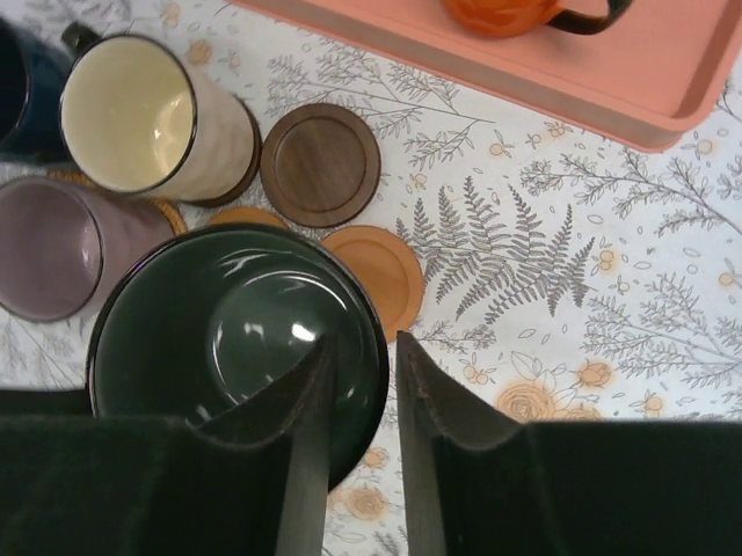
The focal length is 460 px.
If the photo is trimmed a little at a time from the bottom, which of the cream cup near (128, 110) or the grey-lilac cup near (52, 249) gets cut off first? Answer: the grey-lilac cup
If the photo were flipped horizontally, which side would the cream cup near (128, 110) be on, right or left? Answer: right
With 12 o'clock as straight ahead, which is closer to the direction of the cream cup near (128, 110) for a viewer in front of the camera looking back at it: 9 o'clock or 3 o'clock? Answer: 3 o'clock
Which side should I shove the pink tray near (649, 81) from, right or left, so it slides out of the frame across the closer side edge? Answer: left
